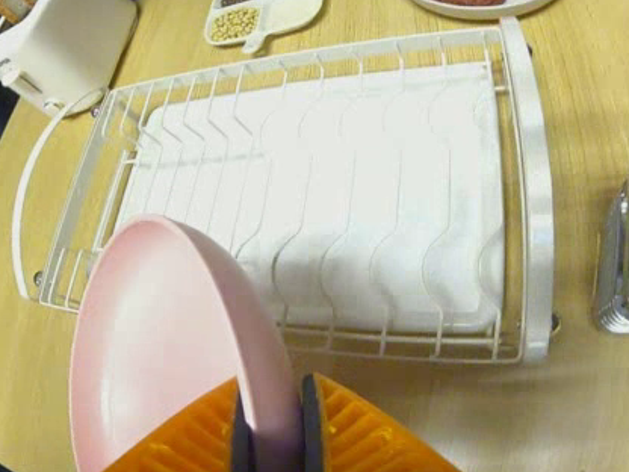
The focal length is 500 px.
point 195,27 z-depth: 55.6 cm.
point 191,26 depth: 56.0 cm.
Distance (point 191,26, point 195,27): 1.0 cm.
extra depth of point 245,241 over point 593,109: 7.7 cm.
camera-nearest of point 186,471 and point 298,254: Point 186,471.
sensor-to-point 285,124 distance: 43.1 cm.
